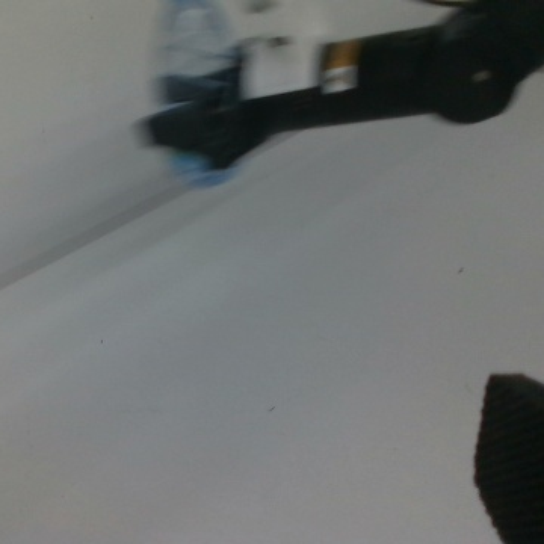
Would the hand remain short of the held bottle at x=189, y=68 following a 100 centimeters forward move along its axis?
A. Yes
B. No
=> B. No
Determine whether the gripper is lined up with the held bottle at x=189, y=68 to a tolerance of 1.6 centimeters.
A. Yes
B. No
=> B. No
